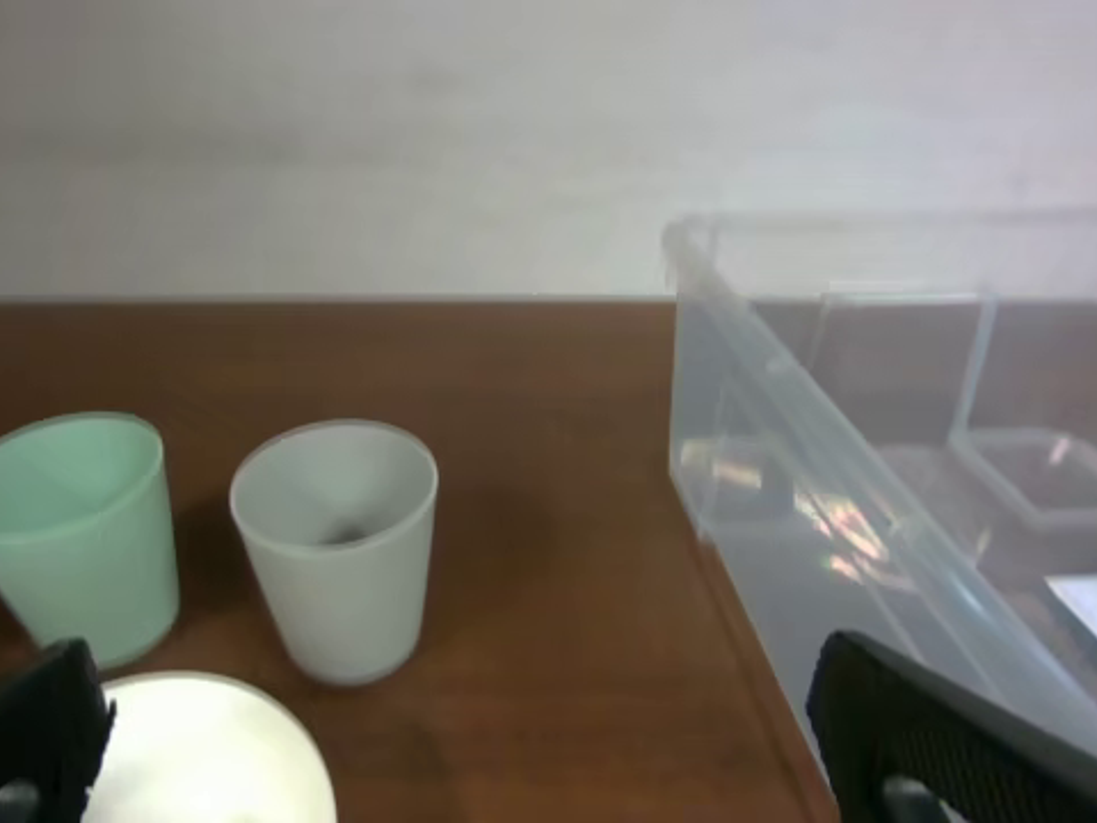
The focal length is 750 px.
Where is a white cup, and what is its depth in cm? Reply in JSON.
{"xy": [334, 488], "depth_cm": 31.8}
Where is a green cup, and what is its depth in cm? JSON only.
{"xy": [55, 494], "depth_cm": 31.8}
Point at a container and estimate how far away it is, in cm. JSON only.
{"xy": [933, 437], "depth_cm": 42.6}
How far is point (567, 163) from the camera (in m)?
0.572
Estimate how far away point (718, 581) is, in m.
0.349
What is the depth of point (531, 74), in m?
0.542
